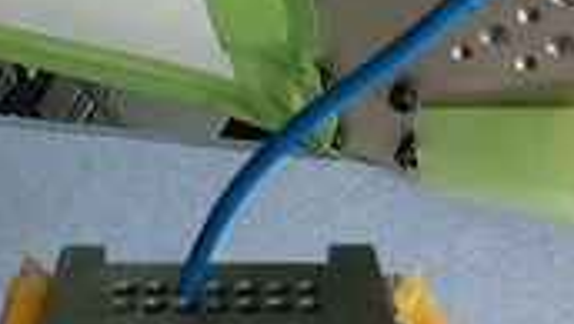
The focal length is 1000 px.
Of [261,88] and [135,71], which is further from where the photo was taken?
[135,71]

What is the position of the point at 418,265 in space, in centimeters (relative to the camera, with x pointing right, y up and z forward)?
(5.6, -4.4, 43.4)

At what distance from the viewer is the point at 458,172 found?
0.367m

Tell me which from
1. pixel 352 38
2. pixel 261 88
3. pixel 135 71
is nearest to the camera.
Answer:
pixel 352 38

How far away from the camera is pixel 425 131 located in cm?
36.6

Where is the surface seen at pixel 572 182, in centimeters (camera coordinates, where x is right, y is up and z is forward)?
(9.3, -0.7, 34.0)

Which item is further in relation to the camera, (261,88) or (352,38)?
(261,88)

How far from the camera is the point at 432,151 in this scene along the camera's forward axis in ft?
1.208

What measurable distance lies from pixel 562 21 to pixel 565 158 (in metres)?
0.051

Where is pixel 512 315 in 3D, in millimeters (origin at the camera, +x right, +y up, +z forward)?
(96, -66, 440)

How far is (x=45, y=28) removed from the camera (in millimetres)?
425

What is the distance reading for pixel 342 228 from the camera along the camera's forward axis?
1.400ft

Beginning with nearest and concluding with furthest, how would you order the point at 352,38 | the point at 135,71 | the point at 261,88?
the point at 352,38, the point at 261,88, the point at 135,71

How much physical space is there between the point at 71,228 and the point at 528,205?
212 mm

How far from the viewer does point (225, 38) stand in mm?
379

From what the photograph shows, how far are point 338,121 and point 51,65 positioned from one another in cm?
14.3

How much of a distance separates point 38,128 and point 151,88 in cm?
5.2

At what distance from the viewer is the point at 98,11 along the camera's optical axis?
1.307 feet

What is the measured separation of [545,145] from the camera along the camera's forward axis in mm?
340

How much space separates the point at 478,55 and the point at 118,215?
191mm

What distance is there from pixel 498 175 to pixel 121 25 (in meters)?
0.157

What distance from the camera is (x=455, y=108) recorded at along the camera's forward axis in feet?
1.163
